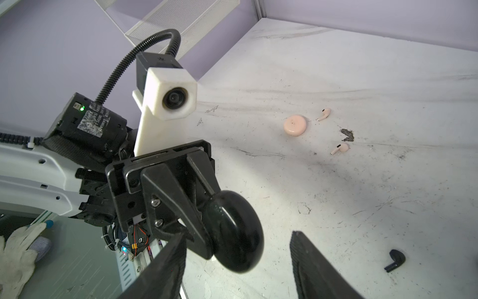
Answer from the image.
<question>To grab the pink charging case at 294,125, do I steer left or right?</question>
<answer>Right, judging by the image.</answer>
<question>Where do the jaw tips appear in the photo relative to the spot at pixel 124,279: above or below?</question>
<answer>In the photo, the jaw tips are above the spot at pixel 124,279.</answer>
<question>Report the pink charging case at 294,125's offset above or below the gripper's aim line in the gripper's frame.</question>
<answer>It's 4.2 cm down.</answer>
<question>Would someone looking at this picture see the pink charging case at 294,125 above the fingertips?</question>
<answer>Yes.</answer>
